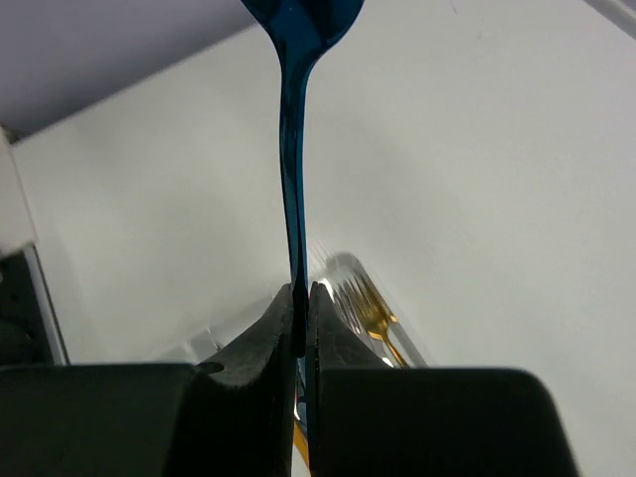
Query: Quick sanity check: the spot at x=193, y=104 more than 32cm out from the camera?
Result: yes
Query: what is the distance from camera to the spot at x=268, y=59 minus the distance to the spot at x=395, y=177
(Unit: centimeters) A rough figure will do. Just the number.
Result: 8
Query: If I'm looking through this camera, how far away is the spot at x=20, y=195? (Unit: centimeters) A rough figure will do. Just the number.
Result: 43
Query: What's the camera depth reading for the spot at x=513, y=186? (Unit: centimeters) A rough figure will do. Just the number.
Result: 39
Query: Would you say the spot at x=58, y=244 lies more than 20cm from where the camera is?
Result: yes
